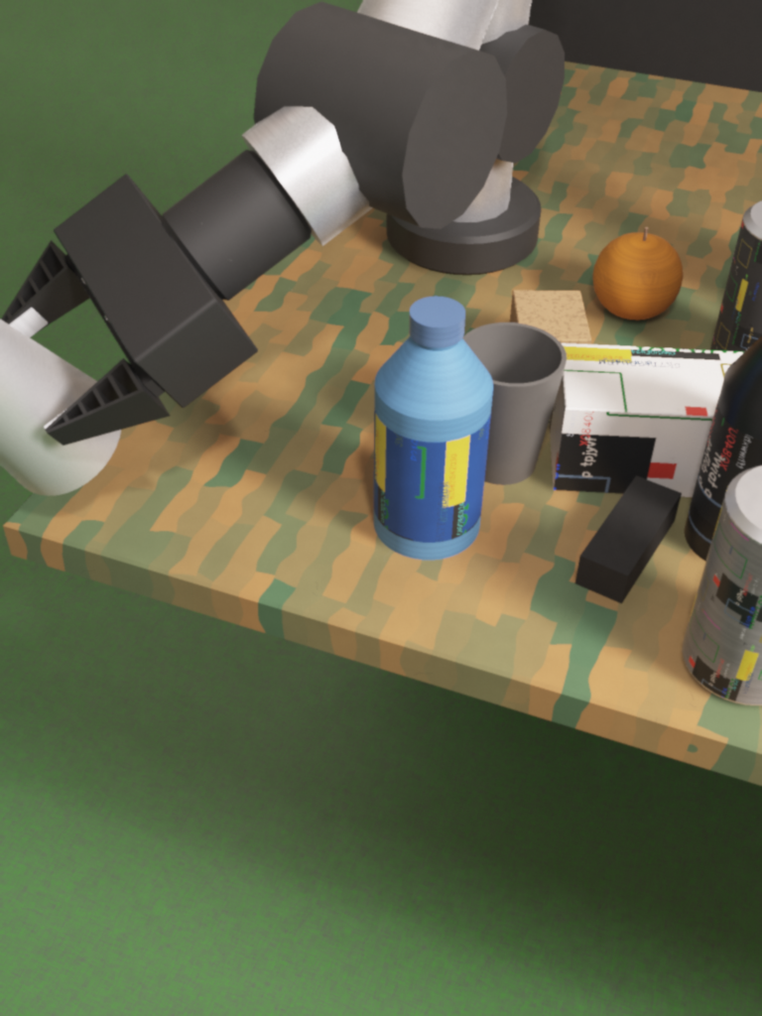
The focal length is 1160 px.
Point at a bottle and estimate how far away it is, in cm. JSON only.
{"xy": [431, 437], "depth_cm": 63.9}
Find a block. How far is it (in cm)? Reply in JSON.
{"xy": [627, 539], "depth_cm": 68.6}
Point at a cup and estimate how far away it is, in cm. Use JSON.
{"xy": [521, 402], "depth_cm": 69.9}
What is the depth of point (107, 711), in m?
1.588
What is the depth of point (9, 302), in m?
2.319
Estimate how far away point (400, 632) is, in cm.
66.3
